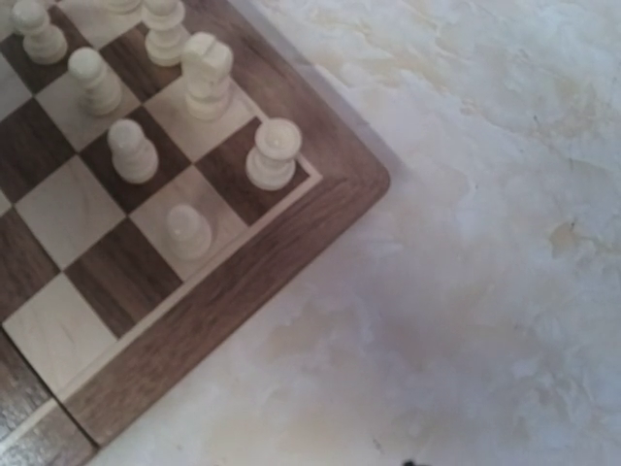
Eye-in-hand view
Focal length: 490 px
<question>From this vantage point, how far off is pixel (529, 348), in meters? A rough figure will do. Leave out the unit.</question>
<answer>0.21</answer>
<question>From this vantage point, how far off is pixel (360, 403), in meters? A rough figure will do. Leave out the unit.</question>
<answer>0.19</answer>
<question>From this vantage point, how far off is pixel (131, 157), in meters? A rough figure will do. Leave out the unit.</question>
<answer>0.15</answer>
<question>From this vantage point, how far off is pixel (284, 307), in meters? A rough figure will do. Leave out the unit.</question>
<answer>0.19</answer>
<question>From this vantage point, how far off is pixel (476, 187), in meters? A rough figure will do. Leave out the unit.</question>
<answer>0.22</answer>
